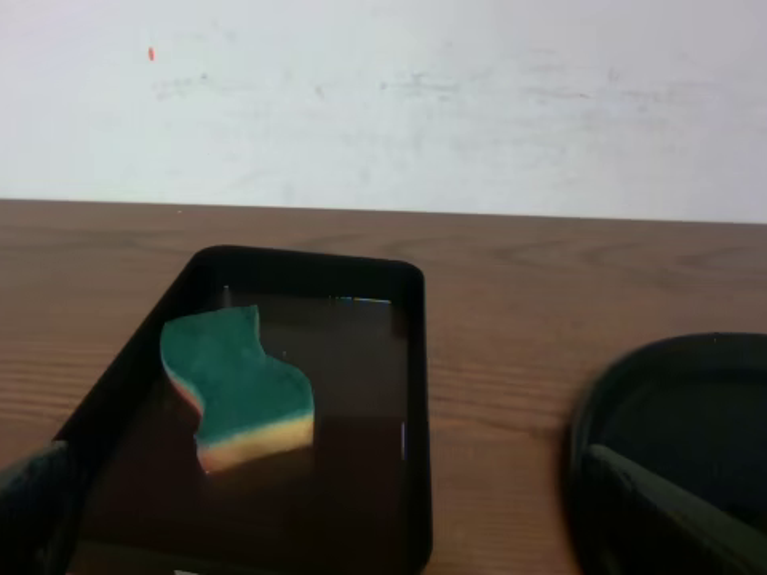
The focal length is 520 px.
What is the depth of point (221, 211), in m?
0.60
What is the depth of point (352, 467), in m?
0.29
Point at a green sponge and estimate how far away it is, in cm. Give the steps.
Position in the image: (248, 392)
Endpoints: (187, 400), (290, 366)
Apparent size = √((290 - 187)² + (400 - 366)²) = 108 px
True size ≈ 6.5 cm
Distance from the camera = focal length · true size / apparent size = 520 · 6.5 / 108 = 31.3 cm
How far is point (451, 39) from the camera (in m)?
0.52
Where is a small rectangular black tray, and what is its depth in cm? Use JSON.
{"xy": [326, 513], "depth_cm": 26.8}
